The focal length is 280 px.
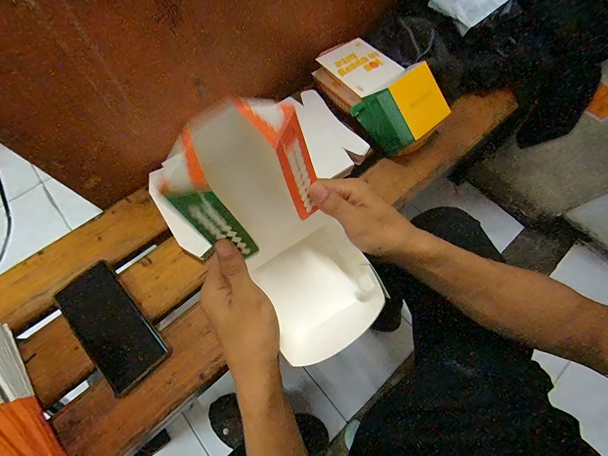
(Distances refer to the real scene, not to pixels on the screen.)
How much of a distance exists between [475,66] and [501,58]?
40 mm

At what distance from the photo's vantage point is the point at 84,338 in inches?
13.82

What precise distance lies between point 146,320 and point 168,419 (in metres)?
0.514

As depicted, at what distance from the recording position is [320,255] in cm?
31.1

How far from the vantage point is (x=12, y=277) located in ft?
1.294

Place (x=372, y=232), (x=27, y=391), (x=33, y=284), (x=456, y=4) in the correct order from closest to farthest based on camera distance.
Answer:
(x=372, y=232)
(x=27, y=391)
(x=33, y=284)
(x=456, y=4)

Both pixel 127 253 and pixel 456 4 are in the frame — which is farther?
pixel 456 4

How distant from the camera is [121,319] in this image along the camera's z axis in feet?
1.194

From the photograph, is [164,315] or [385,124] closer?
[164,315]

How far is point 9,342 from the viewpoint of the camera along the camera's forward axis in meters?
0.356

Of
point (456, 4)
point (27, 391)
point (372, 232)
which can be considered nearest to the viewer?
point (372, 232)

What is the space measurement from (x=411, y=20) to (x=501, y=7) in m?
0.136

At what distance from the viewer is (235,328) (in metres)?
0.226

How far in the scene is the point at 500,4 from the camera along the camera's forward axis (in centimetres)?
45.0

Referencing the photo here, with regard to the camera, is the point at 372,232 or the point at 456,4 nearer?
the point at 372,232

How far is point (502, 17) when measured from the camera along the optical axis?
1.498 ft

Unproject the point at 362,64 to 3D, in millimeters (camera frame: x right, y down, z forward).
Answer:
(97, -271, 466)

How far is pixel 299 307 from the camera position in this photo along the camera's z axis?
293 millimetres

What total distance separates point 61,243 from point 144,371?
9.16 inches

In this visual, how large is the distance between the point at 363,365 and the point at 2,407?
71.7 cm

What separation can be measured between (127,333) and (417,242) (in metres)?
0.366

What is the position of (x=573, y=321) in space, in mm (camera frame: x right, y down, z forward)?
(274, 95, 286)

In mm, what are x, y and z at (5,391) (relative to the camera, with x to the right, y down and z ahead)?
(-330, 181, 310)
